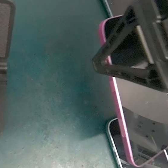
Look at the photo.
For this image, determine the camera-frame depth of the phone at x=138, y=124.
0.228 m
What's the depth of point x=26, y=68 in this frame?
0.268 m
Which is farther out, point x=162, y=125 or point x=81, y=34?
point x=81, y=34
